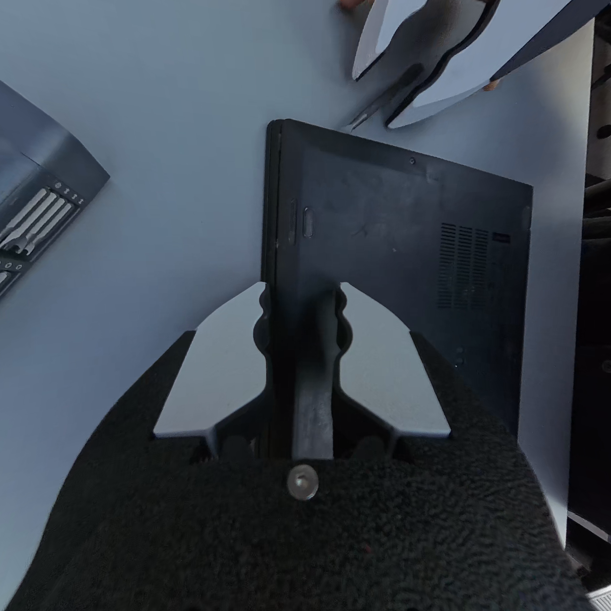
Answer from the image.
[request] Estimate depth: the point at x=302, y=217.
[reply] approx. 14.2 centimeters
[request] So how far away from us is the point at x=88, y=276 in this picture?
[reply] approx. 12.3 centimeters
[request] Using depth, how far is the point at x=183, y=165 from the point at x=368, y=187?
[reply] approx. 10.5 centimeters
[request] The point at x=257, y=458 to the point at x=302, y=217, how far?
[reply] approx. 14.0 centimeters
